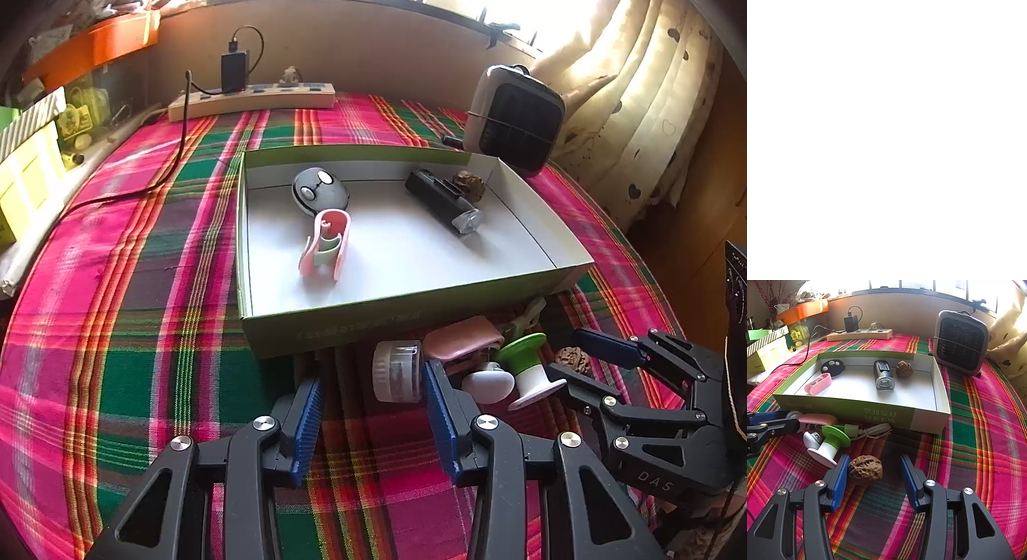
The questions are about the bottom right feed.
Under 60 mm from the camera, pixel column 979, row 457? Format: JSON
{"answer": false}
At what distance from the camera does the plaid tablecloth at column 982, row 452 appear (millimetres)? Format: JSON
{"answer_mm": 131}
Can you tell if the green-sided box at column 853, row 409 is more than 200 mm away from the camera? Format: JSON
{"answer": false}
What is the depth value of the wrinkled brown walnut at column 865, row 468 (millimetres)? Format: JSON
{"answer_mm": 100}
